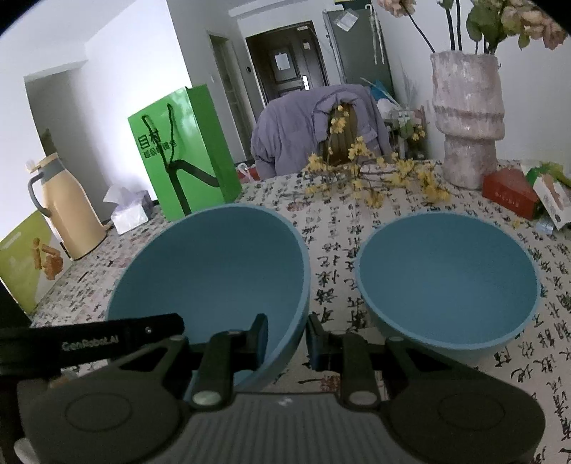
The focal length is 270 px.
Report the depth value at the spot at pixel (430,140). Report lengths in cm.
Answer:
158.3 centimeters
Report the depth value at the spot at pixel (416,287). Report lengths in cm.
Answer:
23.7 centimeters
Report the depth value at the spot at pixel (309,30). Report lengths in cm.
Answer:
338.1 centimeters
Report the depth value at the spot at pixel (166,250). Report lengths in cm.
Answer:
19.4 centimeters
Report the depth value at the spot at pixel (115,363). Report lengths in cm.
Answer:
6.4 centimeters
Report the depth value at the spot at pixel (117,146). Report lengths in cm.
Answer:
283.3 centimeters
